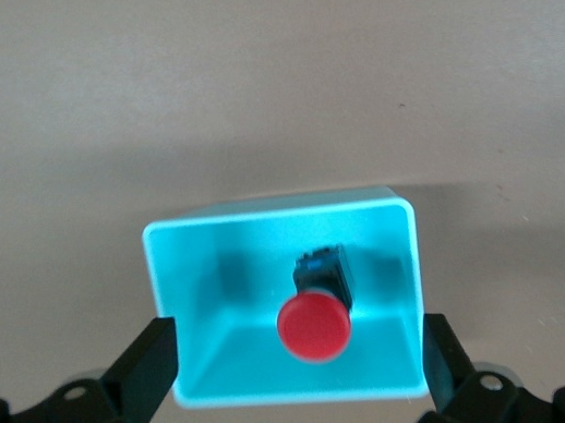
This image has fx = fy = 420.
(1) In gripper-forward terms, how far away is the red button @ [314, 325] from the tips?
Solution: Approximately 4.9 cm.
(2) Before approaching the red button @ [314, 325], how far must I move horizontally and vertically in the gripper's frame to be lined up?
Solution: Right 0.3 cm, down 2.3 cm.
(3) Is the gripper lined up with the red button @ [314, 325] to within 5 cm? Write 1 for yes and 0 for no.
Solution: 1
